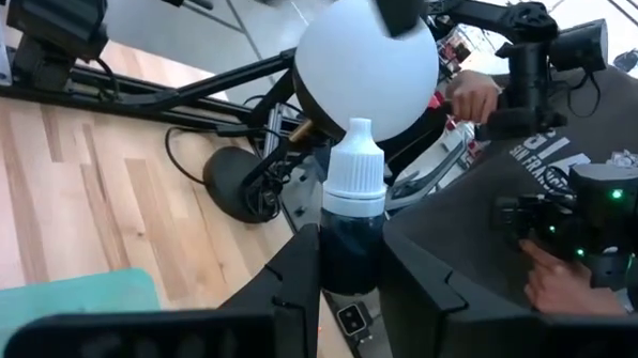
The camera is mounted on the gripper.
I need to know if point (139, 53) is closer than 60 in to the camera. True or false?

True.

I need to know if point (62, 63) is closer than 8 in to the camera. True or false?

False.

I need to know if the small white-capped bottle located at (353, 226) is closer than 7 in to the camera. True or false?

True.

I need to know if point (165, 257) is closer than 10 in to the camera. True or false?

False.

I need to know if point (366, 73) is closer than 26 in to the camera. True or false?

True.

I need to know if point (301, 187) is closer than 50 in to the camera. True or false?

False.

